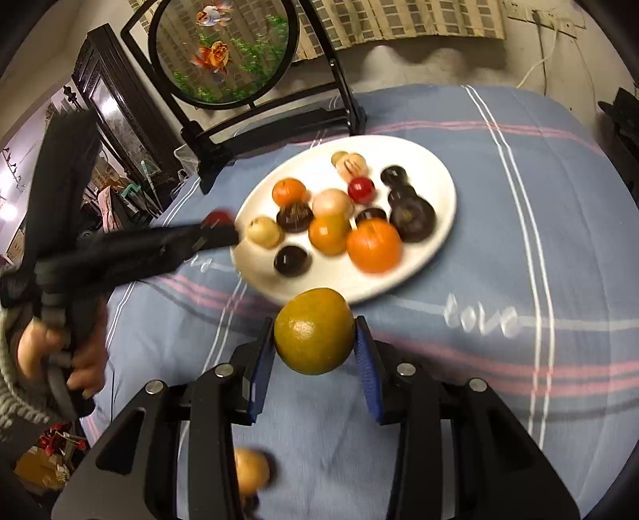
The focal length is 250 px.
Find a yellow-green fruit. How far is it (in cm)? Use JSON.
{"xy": [314, 333], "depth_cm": 10.0}
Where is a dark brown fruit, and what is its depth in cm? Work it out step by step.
Location: (294, 217)
Edges: (279, 225), (311, 211)
Size in the image = √((311 − 279)² + (225 − 211)²) = 35 px
Real size ≈ 4.0 cm
Distance from the camera = focal length × real size ÷ size in the image = 250 × 4.0 ÷ 35 = 28.6 cm
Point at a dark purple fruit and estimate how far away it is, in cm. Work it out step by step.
Location: (291, 262)
Edges: (276, 254), (308, 269)
Size in the image = √((308 − 276)² + (269 − 254)²) = 35 px
Real size ≈ 3.4 cm
Distance from the camera = focal length × real size ÷ size in the image = 250 × 3.4 ÷ 35 = 24.3 cm
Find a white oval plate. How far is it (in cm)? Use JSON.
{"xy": [311, 167], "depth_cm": 33.6}
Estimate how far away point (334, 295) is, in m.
0.113
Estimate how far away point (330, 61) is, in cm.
27.2
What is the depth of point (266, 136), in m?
0.430
